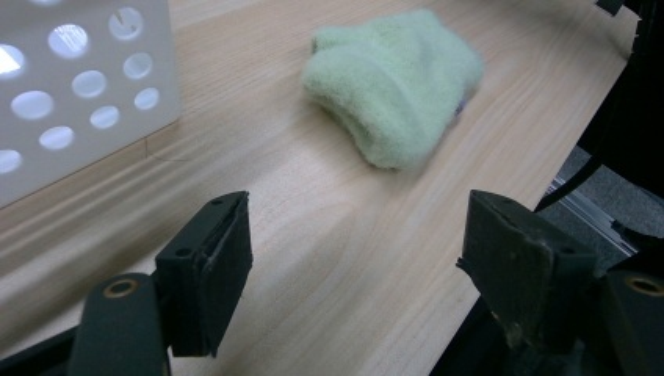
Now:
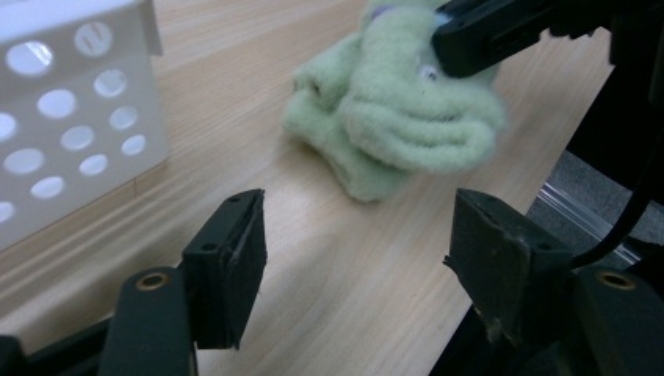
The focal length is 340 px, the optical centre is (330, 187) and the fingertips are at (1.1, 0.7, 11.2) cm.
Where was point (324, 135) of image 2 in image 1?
[346, 98]
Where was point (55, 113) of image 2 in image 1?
[67, 52]
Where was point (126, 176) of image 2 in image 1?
[137, 132]
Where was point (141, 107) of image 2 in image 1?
[157, 55]
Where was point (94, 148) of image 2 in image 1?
[106, 97]
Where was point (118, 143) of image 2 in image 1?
[131, 94]
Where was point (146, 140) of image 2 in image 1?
[160, 94]
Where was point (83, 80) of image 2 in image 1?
[98, 16]
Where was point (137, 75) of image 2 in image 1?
[154, 17]
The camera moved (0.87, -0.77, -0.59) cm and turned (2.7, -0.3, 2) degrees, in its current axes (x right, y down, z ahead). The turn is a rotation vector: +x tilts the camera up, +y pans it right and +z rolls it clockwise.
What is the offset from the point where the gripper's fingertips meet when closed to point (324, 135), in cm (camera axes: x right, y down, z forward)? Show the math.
In image 1: (346, 98)
Lens distortion: small
Without the rotation = (346, 98) rotated by (-2.7, 0.3, -2) degrees = (345, 114)
Parallax in x = 345 - 324 = 21 px
Pixels from centre = 345 - 330 = 15 px
Depth = (focal length * move right - pixels from centre * move ahead) / parallax = (340 * 0.87 - 15 * (-0.59)) / 21 = (295.8 - (-8.85)) / 21 = 304.65 / 21 = 14.5 cm
Right of the camera = (x - centre x) * depth / focal length = (324 - 330) * 14.5 / 340 = -0.3 cm
Down from the camera = (y - centre y) * depth / focal length = (135 - 187) * 14.5 / 340 = -2.2 cm
From the fingertips = (right, down, depth) - fingertips = (-0.3, -2.2, 14.5) - (1.1, 0.7, 11.2) = (-1.4, -2.9, 3.3) cm
Between the fingers? no
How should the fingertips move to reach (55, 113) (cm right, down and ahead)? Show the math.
In image 1: (67, 52)
Lens distortion: small
Without the rotation = (67, 52) rotated by (-2.7, 0.3, -2) degrees = (70, 80)
Parallax in y = 80 - 113 = -33 px
Pixels from centre = 80 - 187 = -107 px
Depth = (focal length * move down - pixels from centre * move ahead) / parallax = (340 * (-0.77) - (-107) * (-0.59)) / (-33) = (-261.8 - 63.13) / (-33) = -324.93 / (-33) = 9.8 cm
Right of the camera = (x - centre x) * depth / focal length = (55 - 330) * 9.8 / 340 = -7.9 cm
Down from the camera = (y - centre y) * depth / focal length = (113 - 187) * 9.8 / 340 = -2.1 cm
From the fingertips = (right, down, depth) - fingertips = (-7.9, -2.1, 9.8) - (1.1, 0.7, 11.2) = (-9.0, -2.8, -1.4) cm
Between the fingers? no
